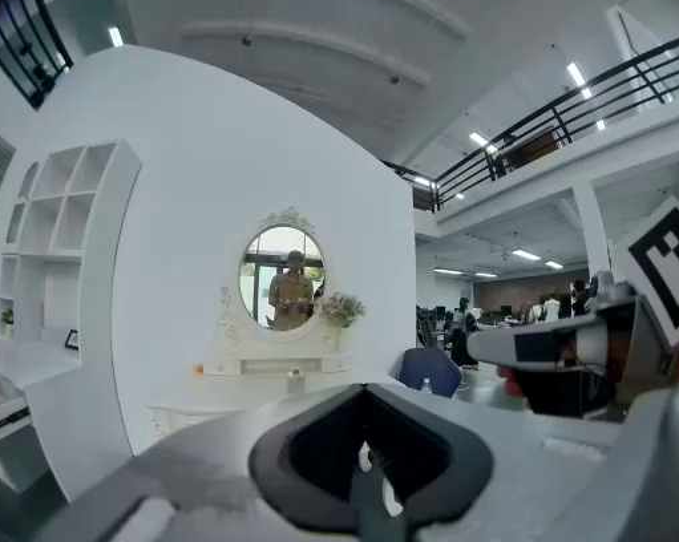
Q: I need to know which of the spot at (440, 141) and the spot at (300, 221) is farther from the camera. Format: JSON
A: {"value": "spot at (440, 141)"}
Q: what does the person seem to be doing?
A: using hand-held grippers at a vanity table
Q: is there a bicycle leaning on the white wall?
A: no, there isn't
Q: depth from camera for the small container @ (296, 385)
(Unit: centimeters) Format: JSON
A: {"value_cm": 67.4}
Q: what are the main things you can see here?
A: vanity table, mirror, flowers, shelves, blue chair, gripper
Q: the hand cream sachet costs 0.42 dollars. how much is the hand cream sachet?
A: 0.42 dollars
